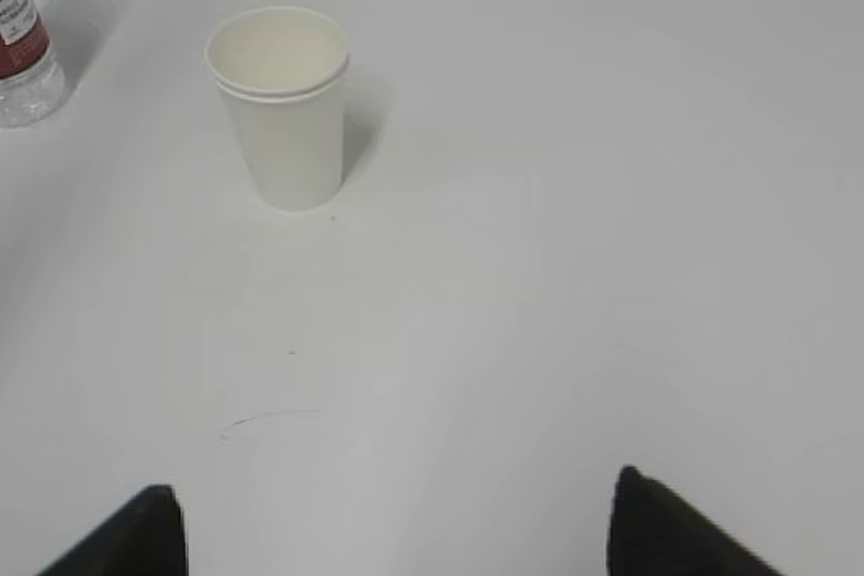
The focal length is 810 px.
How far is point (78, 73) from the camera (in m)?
0.55
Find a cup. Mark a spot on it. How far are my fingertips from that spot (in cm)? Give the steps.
Where the fingertips would meet: pixel (396, 537), depth ≈ 12.1 cm
Cup: pixel (283, 105), depth ≈ 39.6 cm
Forward = object depth − fingertip depth = 39.6 − 12.1 = 27.5 cm
Right of the fingertips ≈ -5.7 cm
Down from the fingertips ≈ -15.3 cm
Straight-line distance = √(forward² + right² + down²) = √(27.5² + (-5.7)² + (-15.3)²) = 32.0 cm
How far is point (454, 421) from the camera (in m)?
0.39
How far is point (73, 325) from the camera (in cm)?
42.7
